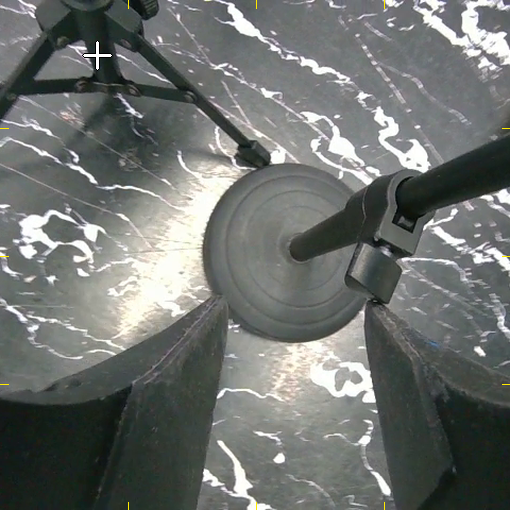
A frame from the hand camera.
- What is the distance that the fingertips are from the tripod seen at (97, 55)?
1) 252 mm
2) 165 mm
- 2) 165 mm
